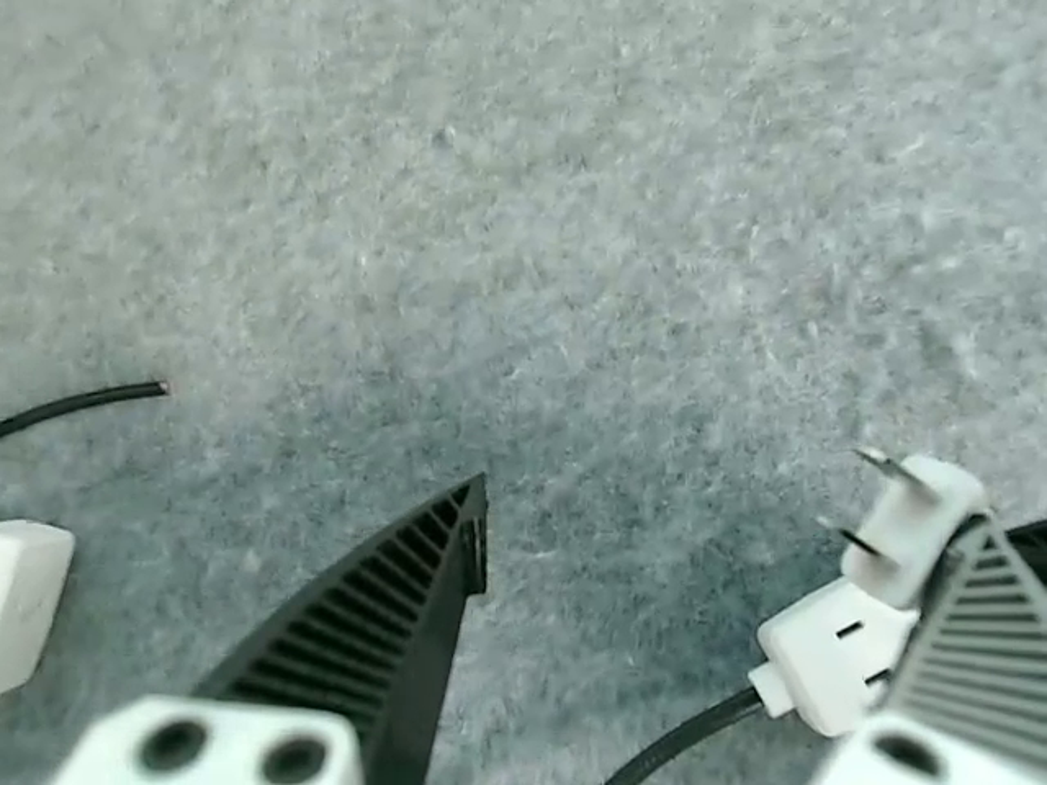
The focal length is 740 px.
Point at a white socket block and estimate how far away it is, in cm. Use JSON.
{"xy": [35, 548], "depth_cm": 21.6}
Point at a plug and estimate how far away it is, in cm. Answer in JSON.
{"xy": [835, 645], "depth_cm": 17.7}
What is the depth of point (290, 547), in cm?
22.4
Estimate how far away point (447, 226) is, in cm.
24.2
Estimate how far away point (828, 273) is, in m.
0.216
